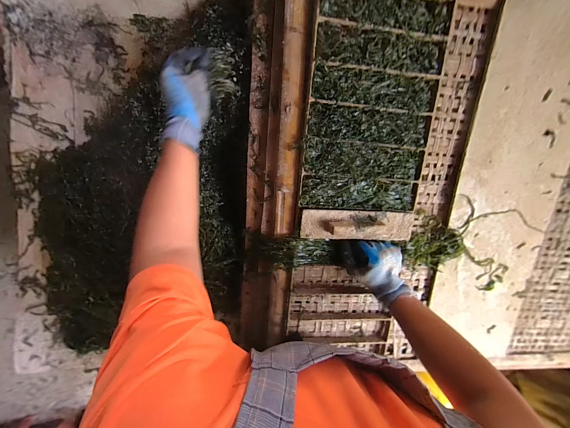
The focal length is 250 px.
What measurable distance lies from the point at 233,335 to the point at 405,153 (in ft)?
1.787

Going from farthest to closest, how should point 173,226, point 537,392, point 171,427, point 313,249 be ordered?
point 537,392
point 313,249
point 173,226
point 171,427

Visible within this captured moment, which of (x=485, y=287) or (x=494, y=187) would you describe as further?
(x=485, y=287)

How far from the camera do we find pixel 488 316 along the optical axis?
59.1 centimetres

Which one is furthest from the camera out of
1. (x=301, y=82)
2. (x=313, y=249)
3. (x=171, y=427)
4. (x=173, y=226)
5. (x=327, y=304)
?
(x=327, y=304)

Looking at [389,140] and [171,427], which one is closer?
[171,427]

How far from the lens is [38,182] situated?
0.520m

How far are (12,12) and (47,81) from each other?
0.126 meters

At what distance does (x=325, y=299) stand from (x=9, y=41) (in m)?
0.841

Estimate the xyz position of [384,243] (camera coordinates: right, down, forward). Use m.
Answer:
(0.192, 0.057, 0.479)

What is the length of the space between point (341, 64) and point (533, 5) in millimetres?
342

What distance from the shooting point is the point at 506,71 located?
44.5cm

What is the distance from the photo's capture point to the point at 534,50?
43.7 centimetres

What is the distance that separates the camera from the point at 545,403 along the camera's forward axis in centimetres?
114.6

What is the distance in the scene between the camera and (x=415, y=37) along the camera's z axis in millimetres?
406

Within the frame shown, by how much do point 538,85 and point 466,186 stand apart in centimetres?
21.4

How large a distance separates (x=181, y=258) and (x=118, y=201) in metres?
0.203

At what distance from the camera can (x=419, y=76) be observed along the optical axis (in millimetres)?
424

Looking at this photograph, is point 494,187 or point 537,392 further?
point 537,392

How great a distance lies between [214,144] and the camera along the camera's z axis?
20.78 inches

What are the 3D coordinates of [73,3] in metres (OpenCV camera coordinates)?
(-0.436, -0.433, 0.511)

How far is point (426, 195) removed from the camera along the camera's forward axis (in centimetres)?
51.2

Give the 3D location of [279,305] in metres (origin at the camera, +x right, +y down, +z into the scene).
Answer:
(-0.011, 0.185, 0.501)
